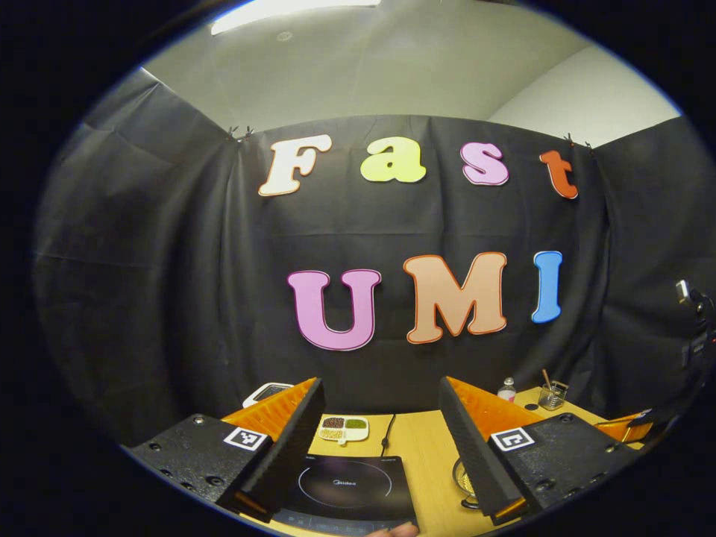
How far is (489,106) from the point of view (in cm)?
142.7

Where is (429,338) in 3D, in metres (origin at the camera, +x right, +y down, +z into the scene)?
(0.219, 0.249, 0.684)

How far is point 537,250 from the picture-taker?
65.3 cm

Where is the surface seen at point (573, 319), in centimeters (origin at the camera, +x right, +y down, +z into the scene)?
(84.8, 23.1, 63.2)

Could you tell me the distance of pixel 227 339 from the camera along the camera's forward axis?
740 mm

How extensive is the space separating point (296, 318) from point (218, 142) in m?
0.910

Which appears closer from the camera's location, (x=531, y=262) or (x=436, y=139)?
(x=531, y=262)

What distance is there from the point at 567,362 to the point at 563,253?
1.762ft

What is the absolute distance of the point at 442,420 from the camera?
23.90 inches

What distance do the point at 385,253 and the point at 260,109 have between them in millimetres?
1645

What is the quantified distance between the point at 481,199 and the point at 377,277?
461mm

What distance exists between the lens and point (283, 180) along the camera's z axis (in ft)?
2.660

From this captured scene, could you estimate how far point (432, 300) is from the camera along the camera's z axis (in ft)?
2.222

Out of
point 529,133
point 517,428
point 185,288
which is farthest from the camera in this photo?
point 529,133

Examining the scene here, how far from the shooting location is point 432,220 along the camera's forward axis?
2.312ft

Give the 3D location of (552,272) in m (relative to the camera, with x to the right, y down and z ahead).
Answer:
(0.692, 0.014, 0.645)

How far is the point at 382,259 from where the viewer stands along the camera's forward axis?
0.718 metres

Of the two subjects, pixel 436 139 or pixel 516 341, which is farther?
pixel 436 139

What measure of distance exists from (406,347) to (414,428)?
32.0cm

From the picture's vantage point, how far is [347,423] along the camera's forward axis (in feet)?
2.062

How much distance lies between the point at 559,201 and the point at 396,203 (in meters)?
0.660

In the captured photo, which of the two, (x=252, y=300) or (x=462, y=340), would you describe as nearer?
(x=462, y=340)

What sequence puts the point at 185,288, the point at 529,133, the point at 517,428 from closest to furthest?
1. the point at 517,428
2. the point at 185,288
3. the point at 529,133
